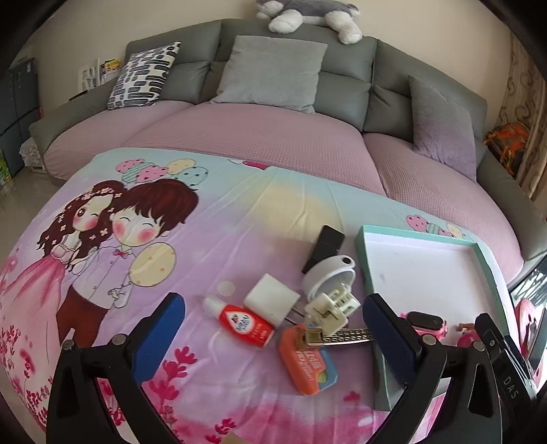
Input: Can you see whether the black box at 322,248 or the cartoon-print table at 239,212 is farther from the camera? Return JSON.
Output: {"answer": "cartoon-print table"}
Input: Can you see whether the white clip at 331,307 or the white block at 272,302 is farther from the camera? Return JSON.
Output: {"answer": "white block"}
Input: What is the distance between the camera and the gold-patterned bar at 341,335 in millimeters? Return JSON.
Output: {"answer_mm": 166}
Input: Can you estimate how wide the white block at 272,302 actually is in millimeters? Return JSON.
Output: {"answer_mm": 42}
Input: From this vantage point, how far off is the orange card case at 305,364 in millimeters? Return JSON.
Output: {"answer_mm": 159}
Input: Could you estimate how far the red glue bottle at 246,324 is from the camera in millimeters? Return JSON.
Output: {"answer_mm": 181}
